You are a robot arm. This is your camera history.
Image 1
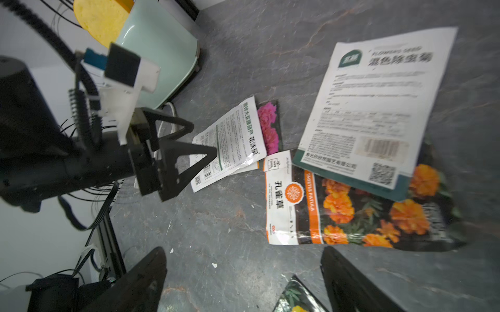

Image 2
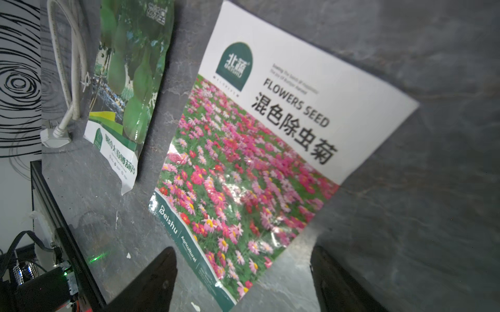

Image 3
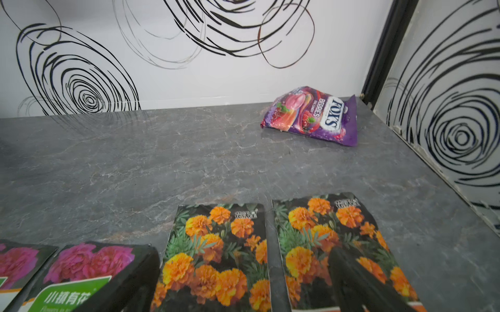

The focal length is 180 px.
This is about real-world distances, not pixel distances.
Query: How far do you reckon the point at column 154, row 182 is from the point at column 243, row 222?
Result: 0.157 m
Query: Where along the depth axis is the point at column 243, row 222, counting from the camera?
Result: 0.209 m
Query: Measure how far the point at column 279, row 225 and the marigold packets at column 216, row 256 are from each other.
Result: 0.076 m
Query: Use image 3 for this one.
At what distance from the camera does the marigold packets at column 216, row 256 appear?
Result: 0.184 m
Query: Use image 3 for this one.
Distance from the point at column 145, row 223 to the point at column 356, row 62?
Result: 0.518 m
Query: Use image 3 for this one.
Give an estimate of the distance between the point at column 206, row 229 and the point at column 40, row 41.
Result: 0.615 m
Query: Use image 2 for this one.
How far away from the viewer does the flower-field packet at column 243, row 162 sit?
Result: 0.112 m
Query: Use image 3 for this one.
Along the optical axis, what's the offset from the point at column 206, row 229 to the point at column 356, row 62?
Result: 0.204 m
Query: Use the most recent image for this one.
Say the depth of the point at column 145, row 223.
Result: 0.223 m
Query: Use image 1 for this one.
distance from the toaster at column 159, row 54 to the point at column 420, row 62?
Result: 0.454 m
